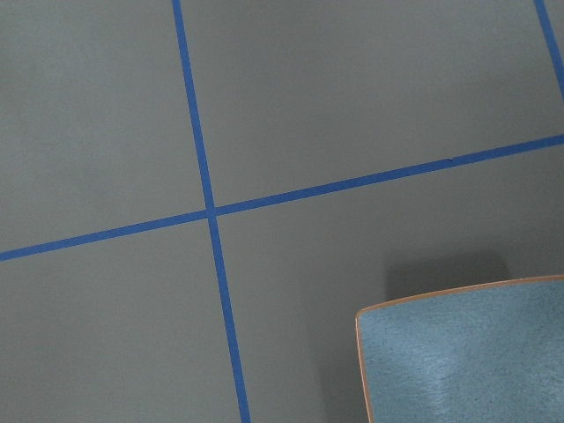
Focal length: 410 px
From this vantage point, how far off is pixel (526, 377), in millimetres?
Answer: around 361 millimetres
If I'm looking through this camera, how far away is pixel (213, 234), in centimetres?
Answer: around 46.4 centimetres
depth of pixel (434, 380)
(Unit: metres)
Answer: around 0.373 metres
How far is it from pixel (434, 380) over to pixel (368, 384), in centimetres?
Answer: around 6.1 centimetres
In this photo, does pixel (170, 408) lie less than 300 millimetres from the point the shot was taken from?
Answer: no
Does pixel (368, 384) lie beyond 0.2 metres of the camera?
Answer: yes
